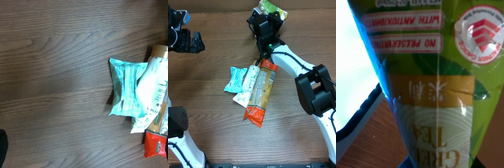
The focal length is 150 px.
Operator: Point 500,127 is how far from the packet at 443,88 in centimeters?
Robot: About 32.4 centimetres.
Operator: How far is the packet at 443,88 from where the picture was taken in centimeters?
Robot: About 5.1 centimetres.
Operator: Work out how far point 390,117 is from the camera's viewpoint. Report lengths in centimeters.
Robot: About 23.2 centimetres.
